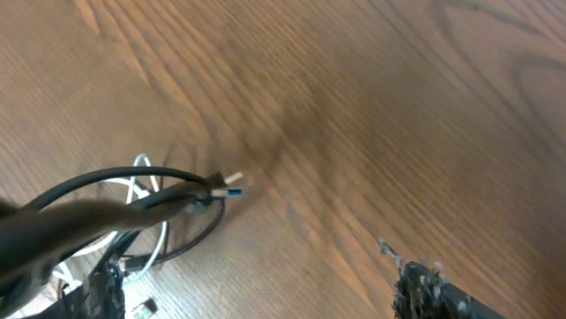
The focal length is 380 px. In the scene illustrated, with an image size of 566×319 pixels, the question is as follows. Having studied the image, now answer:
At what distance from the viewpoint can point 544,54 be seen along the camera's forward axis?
0.360 metres

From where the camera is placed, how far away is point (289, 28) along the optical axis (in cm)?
35.4

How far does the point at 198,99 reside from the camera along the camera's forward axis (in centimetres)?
33.4

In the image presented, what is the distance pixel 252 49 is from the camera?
0.348m

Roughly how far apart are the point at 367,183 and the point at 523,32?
20.5 centimetres

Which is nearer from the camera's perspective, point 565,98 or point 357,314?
point 357,314

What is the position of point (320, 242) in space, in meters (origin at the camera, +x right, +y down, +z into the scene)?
(0.030, 0.068, 0.313)

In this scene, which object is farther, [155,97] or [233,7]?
[233,7]

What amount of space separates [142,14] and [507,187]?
0.362 metres

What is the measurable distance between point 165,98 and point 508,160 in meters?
0.304

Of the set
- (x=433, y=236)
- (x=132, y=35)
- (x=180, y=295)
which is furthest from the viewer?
(x=132, y=35)

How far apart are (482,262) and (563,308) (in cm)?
6.8

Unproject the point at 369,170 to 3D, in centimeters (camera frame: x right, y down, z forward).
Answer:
(7.3, 1.0, 32.8)

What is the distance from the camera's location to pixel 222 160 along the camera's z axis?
1.061 feet

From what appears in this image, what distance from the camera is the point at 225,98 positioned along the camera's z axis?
33.6 centimetres

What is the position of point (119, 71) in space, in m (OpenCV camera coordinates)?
(-0.152, -0.082, 0.337)

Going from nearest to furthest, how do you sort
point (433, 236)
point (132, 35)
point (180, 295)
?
point (180, 295) < point (433, 236) < point (132, 35)

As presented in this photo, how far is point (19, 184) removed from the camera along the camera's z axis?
1.016 ft

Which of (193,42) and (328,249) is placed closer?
(328,249)

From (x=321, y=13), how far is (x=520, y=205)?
0.241 meters

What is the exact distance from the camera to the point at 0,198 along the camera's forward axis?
1.007 feet

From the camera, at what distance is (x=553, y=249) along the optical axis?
32.2 centimetres

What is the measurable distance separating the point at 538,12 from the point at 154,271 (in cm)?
41.7
